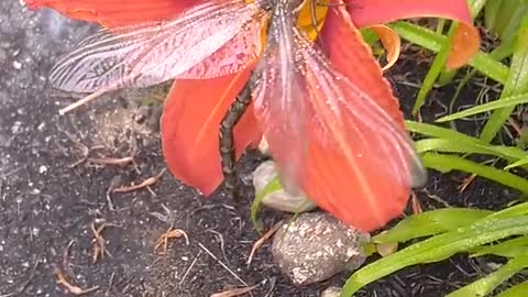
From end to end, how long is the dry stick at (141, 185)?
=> 1.9 centimeters
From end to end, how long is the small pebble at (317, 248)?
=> 3.2 centimeters
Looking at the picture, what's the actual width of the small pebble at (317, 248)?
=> 2.2 centimeters
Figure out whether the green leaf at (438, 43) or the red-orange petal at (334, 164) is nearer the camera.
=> the red-orange petal
